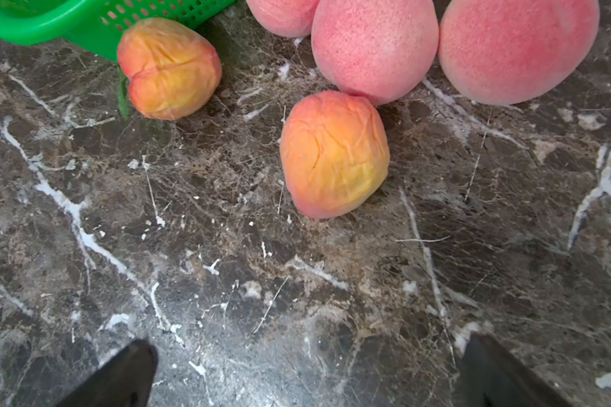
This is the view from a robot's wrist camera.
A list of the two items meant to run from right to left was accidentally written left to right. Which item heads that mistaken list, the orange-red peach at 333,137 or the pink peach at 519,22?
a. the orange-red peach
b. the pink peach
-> a. the orange-red peach
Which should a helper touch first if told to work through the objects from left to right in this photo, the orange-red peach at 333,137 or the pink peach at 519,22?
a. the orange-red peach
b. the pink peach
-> a. the orange-red peach
